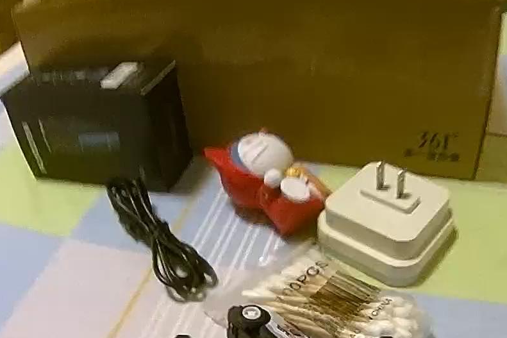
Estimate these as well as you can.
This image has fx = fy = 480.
**Question:** Ignoring how they appear in the image, which is smaller: the red Doraemon toy at column 260, row 177 or the black FLYCO box at column 90, row 124?
**Answer:** The red Doraemon toy

**Question:** I'm trying to figure out the layout here. Is the cardboard box at column 356, row 46 on the left or the right of the black FLYCO box at column 90, row 124 in the photo?
**Answer:** Right

**Question:** To get to the cardboard box at column 356, row 46, must the red Doraemon toy at column 260, row 177 move right or left in the picture?
**Answer:** Right

**Question:** On screen, relative to the cardboard box at column 356, row 46, is the red Doraemon toy at column 260, row 177 up or down?
**Answer:** Down

